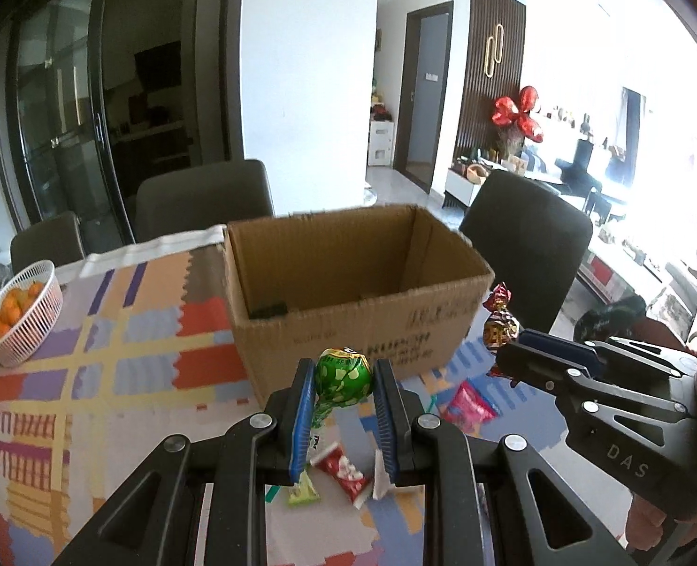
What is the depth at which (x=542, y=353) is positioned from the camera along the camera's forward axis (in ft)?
0.40

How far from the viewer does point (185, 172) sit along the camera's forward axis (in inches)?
24.59

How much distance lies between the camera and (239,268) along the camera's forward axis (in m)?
0.31

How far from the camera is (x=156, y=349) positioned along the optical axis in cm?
32.8

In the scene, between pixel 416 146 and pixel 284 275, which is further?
pixel 416 146

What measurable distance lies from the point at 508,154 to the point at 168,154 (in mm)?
3493

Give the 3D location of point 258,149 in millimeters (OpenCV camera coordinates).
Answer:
(-411, -617, 1183)

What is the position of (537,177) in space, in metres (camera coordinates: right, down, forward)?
(2.203, -1.258, 2.676)

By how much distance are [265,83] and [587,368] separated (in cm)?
136.2

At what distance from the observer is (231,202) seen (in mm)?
676

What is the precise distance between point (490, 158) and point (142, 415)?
9.321 feet

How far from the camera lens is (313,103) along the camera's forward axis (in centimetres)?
112.6

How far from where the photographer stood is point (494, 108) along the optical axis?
2014 mm

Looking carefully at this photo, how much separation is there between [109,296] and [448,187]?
2.58 meters

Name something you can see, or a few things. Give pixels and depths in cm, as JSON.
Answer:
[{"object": "pink packet", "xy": [467, 405], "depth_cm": 26.6}, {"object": "open cardboard box", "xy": [357, 323], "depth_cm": 21.6}, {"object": "patterned tablecloth", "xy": [127, 374], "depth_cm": 28.8}, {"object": "red packet", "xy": [343, 475], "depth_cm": 21.8}, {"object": "green packet", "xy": [303, 489], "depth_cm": 20.9}]

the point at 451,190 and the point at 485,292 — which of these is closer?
the point at 485,292

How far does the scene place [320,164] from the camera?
133.1 centimetres

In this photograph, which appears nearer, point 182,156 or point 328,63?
point 328,63
